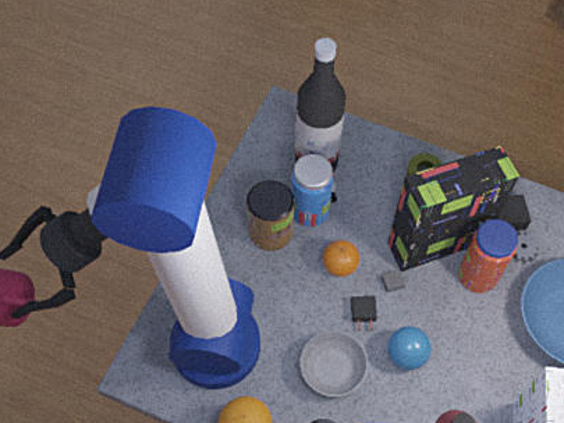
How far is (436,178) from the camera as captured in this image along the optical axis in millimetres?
1154

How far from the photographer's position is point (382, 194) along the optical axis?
1387 mm

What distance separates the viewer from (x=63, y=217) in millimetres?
1085

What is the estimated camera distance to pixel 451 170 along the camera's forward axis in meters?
1.161

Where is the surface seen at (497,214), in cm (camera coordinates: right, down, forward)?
(34.1, 0.6, 125.6)

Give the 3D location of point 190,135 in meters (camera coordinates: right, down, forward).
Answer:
(-0.091, -0.076, 0.812)

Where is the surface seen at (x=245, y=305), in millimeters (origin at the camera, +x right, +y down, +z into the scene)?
(-51, 135, 1158)

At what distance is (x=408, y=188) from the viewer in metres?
1.156

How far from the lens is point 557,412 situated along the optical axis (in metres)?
1.026

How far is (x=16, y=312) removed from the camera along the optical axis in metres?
1.124

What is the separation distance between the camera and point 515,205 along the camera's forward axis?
134.0 cm

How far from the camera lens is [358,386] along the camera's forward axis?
1.189m
